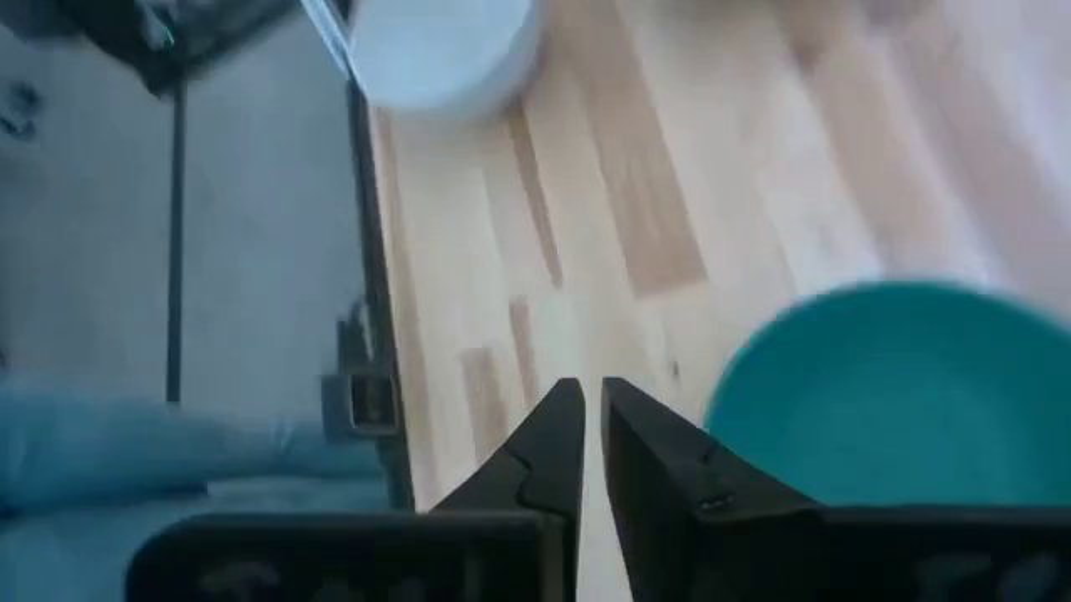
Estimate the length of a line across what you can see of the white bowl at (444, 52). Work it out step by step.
Actual size ≈ 13.7 cm
Edge pixels: (352, 60), (536, 60)
Size in the image = 536 - 352 = 184 px
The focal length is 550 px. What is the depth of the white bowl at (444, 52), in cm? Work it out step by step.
Distance from the camera = focal length · actual size / size in the image = 550 · 13.7 / 184 = 41.0 cm
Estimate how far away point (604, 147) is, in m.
0.38
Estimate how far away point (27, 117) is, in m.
2.62
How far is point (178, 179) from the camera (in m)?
2.03
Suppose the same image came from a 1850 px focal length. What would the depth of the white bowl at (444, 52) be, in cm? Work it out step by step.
Distance from the camera = focal length · actual size / size in the image = 1850 · 13.7 / 184 = 137.7 cm
